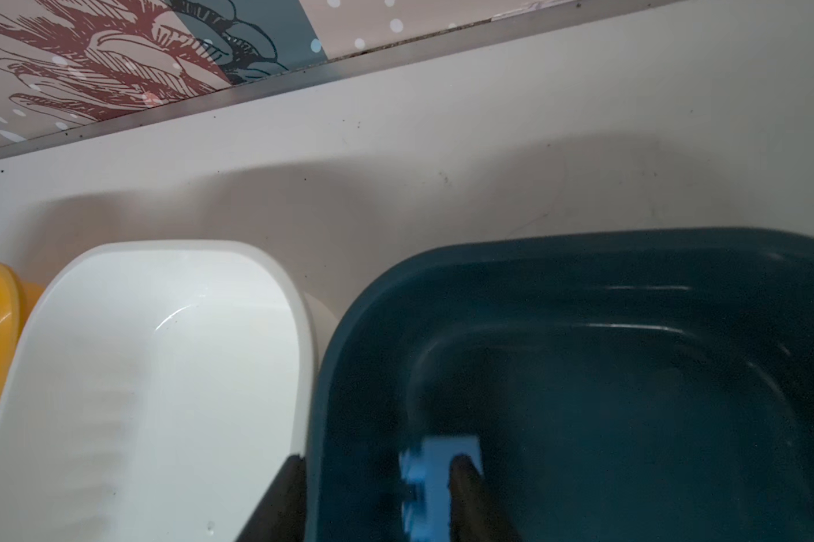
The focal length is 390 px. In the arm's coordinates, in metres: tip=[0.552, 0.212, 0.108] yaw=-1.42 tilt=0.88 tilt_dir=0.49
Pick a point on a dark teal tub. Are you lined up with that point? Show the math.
Dark teal tub: pixel (688, 383)
Where the gripper would land if lowered straight down: (427, 450)
Gap right in the image: about 0.091 m
Gap up in the image: about 0.020 m
Image right, in the arm's axes = (cos(yaw), sin(yaw)) = (cos(-1.42), sin(-1.42)) = (0.150, -0.989)
Image up, in the arm's axes = (-sin(yaw), cos(yaw)) = (0.989, 0.150)
Move = gap right * image right + gap up * image up = 0.091 * (0.150, -0.989) + 0.020 * (0.989, 0.150) = (0.033, -0.087) m
New position = tip + move = (0.552, 0.212) + (0.033, -0.087) = (0.585, 0.125) m
Distance to move = sqrt(0.033^2 + (-0.087)^2) = 0.093 m
Lined up (within 0.02 m)? 0.093 >= 0.02, so no
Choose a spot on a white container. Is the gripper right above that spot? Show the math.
White container: pixel (153, 412)
Where the gripper would land if lowered straight down: (427, 450)
Gap right in the image: about -0.167 m
Gap up in the image: about 0.011 m
Image right, in the arm's axes = (cos(yaw), sin(yaw)) = (cos(-1.42), sin(-1.42)) = (0.150, -0.989)
Image up, in the arm's axes = (-sin(yaw), cos(yaw)) = (0.989, 0.150)
Move = gap right * image right + gap up * image up = -0.167 * (0.150, -0.989) + 0.011 * (0.989, 0.150) = (-0.014, 0.167) m
New position = tip + move = (0.552, 0.212) + (-0.014, 0.167) = (0.538, 0.379) m
Distance to move = sqrt((-0.014)^2 + 0.167^2) = 0.168 m
Lined up (within 0.02 m)? 0.168 >= 0.02, so no
